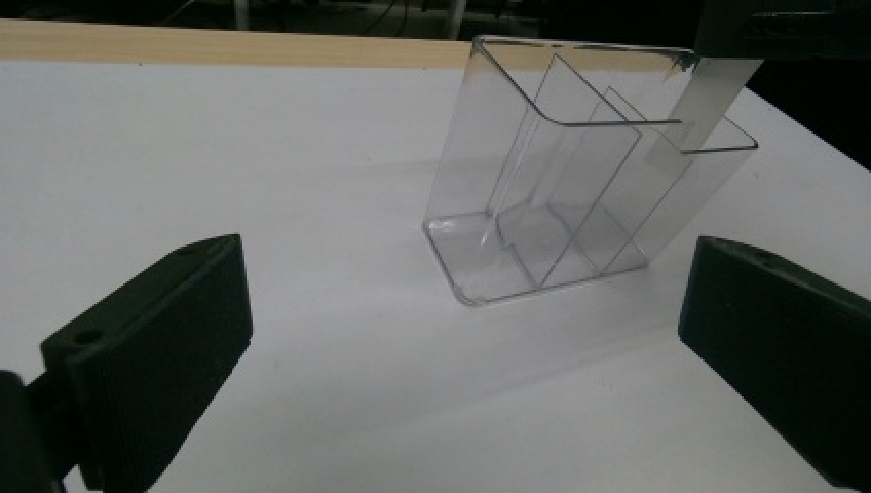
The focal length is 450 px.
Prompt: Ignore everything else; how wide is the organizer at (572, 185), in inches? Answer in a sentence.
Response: Edge to edge, the organizer at (572, 185) spans 5.2 inches.

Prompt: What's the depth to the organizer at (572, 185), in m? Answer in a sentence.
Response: The estimated depth of the organizer at (572, 185) from the camera is 0.166 metres.

